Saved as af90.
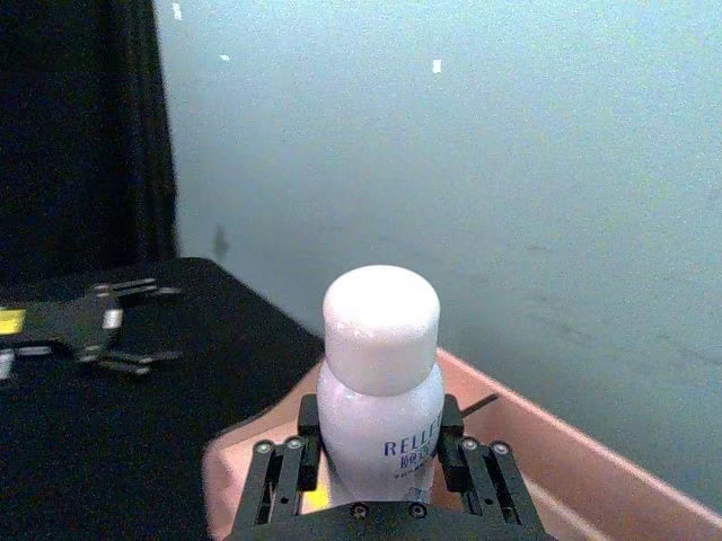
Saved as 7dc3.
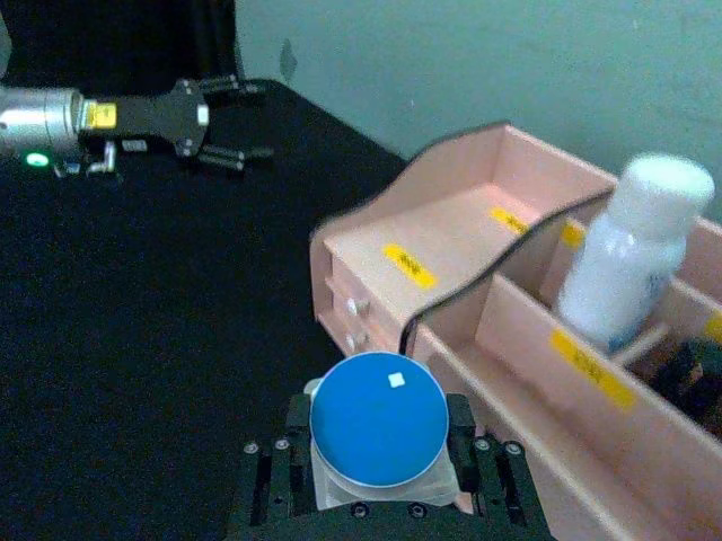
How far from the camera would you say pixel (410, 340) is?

26.0 centimetres

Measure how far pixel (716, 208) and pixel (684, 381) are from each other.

19.7 centimetres

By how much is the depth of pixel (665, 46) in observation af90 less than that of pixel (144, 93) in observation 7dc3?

60.2 centimetres

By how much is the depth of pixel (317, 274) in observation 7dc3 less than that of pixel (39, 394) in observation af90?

13.5 centimetres

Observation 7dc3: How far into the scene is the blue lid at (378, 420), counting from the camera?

14.8 centimetres

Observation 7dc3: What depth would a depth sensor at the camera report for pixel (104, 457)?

28.6 centimetres

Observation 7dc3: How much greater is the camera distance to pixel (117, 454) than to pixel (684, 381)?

7.9 centimetres

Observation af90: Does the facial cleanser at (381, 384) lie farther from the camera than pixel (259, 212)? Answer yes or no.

no

